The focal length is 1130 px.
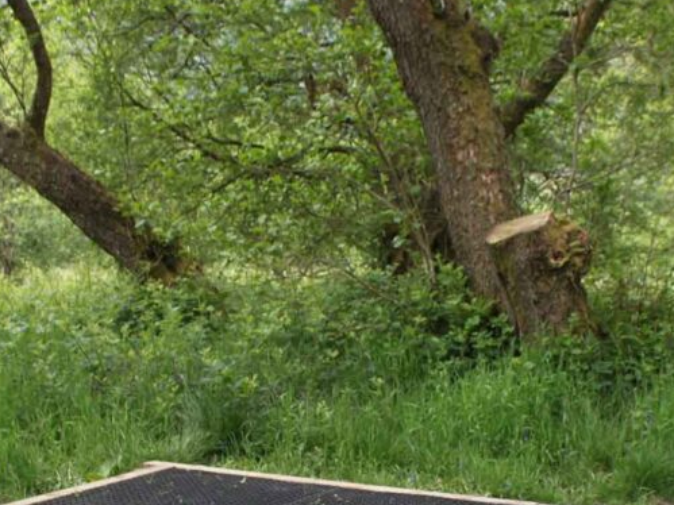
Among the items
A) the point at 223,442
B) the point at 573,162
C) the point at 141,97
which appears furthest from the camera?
the point at 141,97

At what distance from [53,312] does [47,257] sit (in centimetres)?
1230

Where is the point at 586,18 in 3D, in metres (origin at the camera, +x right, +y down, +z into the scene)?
(2.10, -1.96, 9.40)

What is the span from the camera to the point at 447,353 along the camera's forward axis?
274 inches

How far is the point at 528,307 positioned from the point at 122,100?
561 centimetres

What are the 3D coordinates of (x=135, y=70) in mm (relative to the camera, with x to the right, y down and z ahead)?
(-2007, -1822, 11602)

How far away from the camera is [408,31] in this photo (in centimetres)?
716

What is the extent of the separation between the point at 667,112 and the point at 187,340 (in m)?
6.07

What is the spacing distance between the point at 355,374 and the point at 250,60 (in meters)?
2.92

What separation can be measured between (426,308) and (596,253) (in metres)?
1.34

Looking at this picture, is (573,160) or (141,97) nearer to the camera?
(573,160)

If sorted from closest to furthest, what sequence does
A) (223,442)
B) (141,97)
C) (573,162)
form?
(223,442)
(573,162)
(141,97)

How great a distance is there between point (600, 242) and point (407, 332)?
69.0 inches

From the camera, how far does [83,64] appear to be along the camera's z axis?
11883mm

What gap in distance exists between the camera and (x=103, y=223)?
34.8ft

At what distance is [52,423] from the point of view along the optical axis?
20.1 ft

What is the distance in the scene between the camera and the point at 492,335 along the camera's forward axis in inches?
279

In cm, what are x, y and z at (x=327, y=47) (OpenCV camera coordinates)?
(-6, -153, 856)

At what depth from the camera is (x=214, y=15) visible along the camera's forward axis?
1003 centimetres

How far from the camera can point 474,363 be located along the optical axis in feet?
22.4

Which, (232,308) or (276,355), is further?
(232,308)

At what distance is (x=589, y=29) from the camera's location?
9439mm

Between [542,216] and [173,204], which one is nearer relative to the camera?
[542,216]
